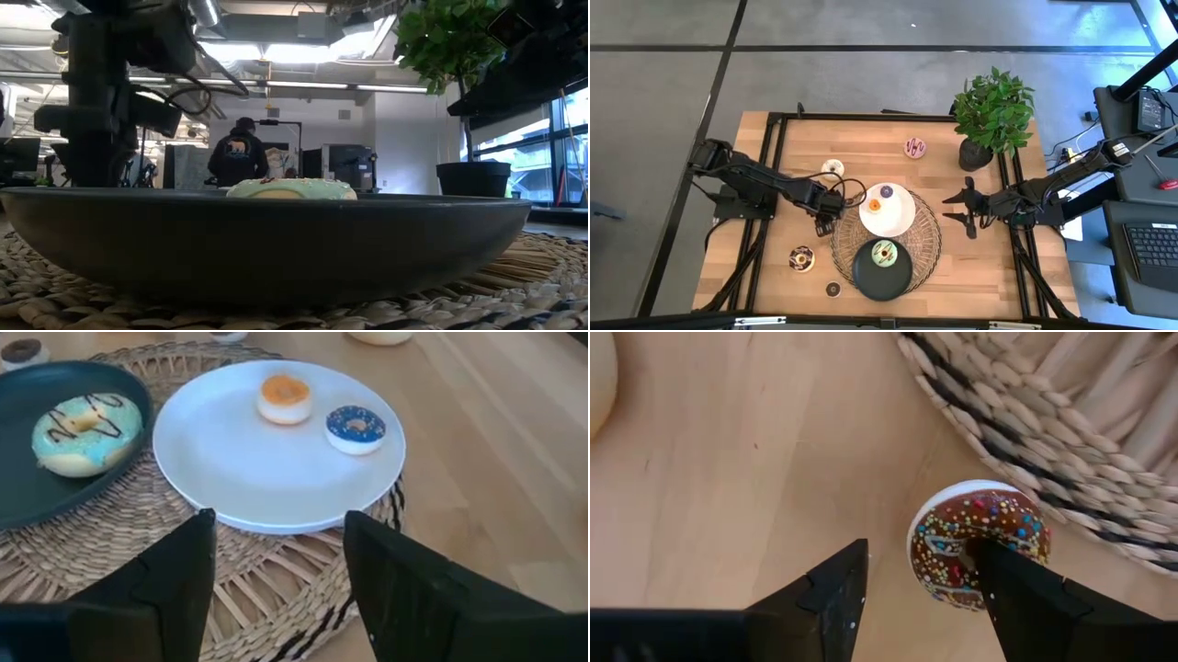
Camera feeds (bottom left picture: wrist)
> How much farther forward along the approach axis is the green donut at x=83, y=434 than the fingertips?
17.6 centimeters
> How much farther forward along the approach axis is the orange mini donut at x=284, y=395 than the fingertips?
23.5 centimeters
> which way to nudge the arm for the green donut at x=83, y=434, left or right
left
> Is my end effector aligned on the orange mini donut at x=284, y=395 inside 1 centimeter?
no
